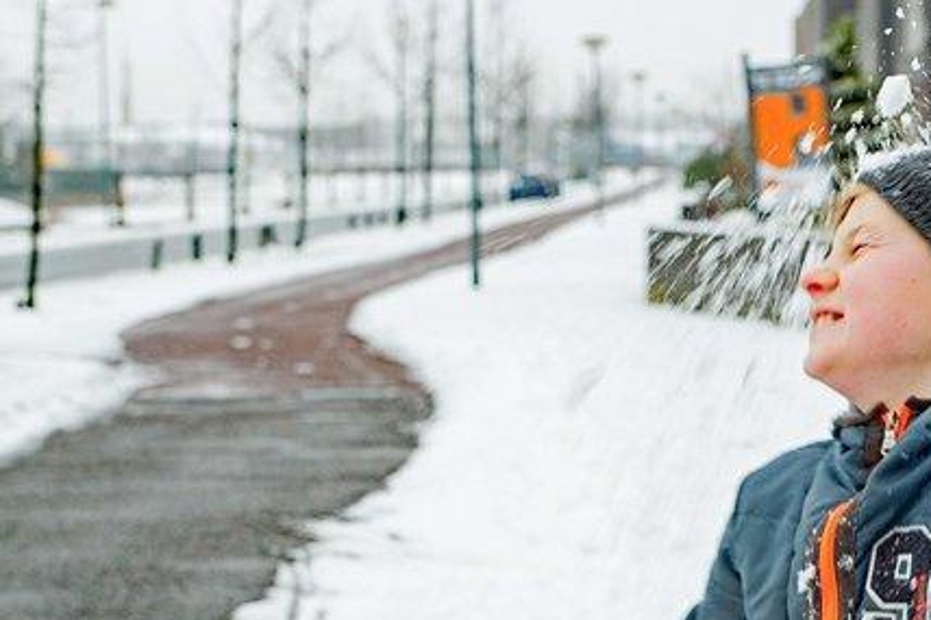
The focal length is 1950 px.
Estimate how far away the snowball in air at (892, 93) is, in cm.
213.5
